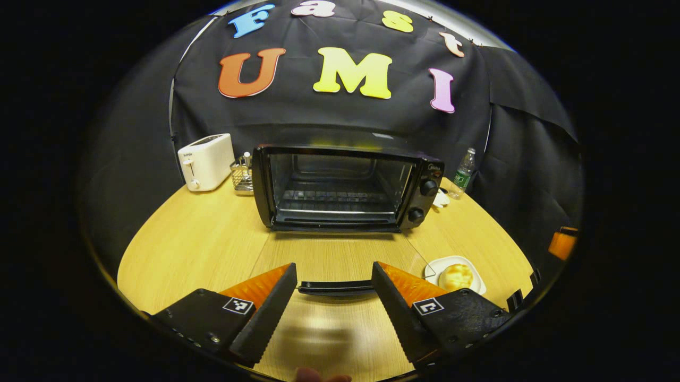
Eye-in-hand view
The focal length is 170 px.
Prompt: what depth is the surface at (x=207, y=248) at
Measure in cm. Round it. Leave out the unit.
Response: 25

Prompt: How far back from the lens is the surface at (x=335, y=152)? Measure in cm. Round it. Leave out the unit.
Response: 25

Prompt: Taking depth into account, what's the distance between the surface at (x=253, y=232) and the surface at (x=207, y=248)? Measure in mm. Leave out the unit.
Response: 114

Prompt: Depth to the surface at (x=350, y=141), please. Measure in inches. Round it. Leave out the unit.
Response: 12

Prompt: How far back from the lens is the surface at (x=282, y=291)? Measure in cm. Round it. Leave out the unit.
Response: 10

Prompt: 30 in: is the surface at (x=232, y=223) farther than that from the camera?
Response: no

